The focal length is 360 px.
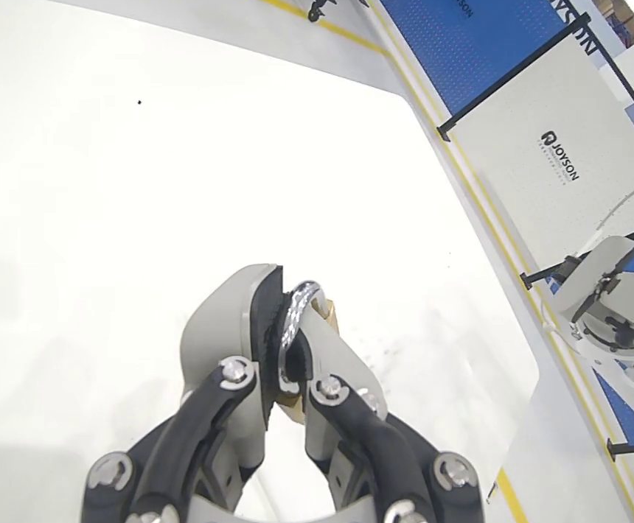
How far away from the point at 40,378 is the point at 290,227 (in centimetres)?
23.5

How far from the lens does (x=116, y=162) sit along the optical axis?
0.247 meters

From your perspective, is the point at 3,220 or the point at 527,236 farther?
the point at 527,236

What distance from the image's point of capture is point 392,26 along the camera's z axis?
3085mm

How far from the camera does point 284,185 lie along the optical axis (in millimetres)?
365

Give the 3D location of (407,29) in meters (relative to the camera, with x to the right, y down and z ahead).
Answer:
(0.721, -1.857, 3.017)

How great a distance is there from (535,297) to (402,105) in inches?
112.90

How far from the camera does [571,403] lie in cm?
264.6

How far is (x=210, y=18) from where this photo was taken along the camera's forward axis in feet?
5.473

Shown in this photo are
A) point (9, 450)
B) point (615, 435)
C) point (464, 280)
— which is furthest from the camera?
point (615, 435)

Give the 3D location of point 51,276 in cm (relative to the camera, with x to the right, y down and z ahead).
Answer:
(-15.2, 0.8, 18.8)

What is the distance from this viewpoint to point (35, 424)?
0.154m

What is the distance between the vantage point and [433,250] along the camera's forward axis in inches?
21.32

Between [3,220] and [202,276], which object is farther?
[202,276]

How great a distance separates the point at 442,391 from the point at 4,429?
1.327ft

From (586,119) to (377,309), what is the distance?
2.880 m

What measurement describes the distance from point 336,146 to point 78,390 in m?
0.395

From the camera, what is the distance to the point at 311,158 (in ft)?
1.374

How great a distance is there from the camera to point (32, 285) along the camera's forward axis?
0.590ft

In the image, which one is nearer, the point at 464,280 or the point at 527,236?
the point at 464,280

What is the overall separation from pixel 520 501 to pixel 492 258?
166.0cm

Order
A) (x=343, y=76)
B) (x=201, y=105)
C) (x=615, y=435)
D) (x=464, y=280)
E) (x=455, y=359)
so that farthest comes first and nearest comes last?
(x=615, y=435), (x=343, y=76), (x=464, y=280), (x=455, y=359), (x=201, y=105)

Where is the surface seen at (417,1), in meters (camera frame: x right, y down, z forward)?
(0.777, -2.017, 2.912)
